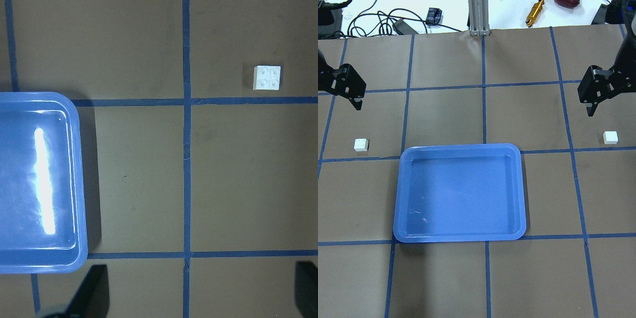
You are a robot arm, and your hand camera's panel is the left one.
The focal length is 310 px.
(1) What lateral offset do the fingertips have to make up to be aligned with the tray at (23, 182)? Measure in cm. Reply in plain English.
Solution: The lateral move that lines the hand up with the tray at (23, 182) is 24.2 centimetres to the left.
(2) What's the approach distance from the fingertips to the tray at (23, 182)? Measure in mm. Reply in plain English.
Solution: The remaining forward travel before the fingers are even with the tray at (23, 182) is 300 millimetres.
